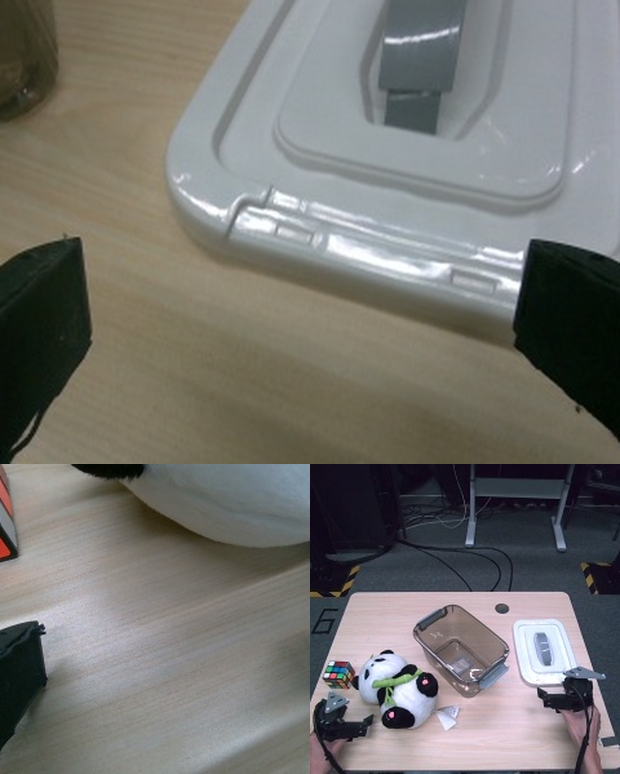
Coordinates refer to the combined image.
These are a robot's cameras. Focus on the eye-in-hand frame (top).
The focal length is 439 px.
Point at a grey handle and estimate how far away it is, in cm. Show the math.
Location: (419, 47)
Opposite edges: (380, 47), (456, 59)
Apparent size = sqrt((456 - 380)^2 + (59 - 47)^2) = 77 px
Real size: about 2.4 cm
Depth = focal length * real size / apparent size = 439 * 2.4 / 77 = 13.7 cm
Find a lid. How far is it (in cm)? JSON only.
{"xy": [440, 133], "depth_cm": 15.6}
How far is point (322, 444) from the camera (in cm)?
11.6
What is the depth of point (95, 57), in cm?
21.1
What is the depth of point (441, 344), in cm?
12.6
